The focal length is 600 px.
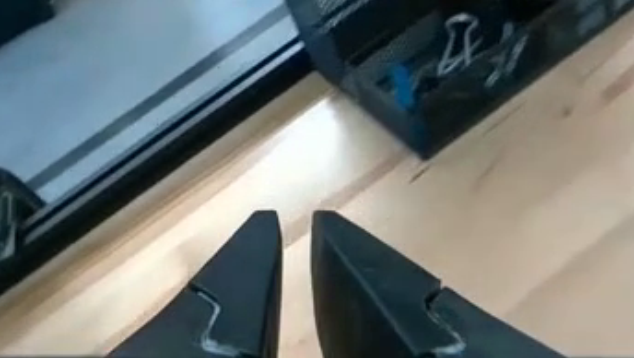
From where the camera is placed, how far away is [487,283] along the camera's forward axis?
0.860 feet

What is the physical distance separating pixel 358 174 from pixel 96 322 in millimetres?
158

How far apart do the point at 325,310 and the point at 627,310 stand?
0.615ft

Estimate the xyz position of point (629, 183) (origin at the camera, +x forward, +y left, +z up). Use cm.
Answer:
(27.1, -13.2, -0.1)

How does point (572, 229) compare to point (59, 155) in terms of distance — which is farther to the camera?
point (59, 155)

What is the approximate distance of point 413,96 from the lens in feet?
1.00

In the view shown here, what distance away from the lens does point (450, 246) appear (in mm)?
278

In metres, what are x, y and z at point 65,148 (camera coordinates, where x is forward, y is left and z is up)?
(1.835, 0.808, 0.097)

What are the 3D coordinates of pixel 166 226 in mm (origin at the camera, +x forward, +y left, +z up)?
(336, 86, -27)

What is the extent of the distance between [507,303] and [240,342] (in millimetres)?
212

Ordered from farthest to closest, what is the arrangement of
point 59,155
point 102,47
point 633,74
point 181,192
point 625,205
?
point 102,47 → point 59,155 → point 181,192 → point 633,74 → point 625,205

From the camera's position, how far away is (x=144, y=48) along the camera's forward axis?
2.06 m

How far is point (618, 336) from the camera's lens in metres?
0.23

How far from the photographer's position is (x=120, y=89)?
1.95 m

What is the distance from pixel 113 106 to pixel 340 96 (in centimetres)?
170.0

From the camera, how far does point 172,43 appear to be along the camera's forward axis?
79.35 inches

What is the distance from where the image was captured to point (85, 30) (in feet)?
7.49

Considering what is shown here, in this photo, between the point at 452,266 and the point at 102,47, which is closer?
the point at 452,266

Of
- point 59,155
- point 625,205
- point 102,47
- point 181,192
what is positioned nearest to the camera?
point 625,205

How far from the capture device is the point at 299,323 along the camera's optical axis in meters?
0.28

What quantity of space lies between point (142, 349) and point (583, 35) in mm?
318

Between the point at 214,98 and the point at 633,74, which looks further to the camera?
the point at 214,98

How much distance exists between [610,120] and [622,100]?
0.01 meters
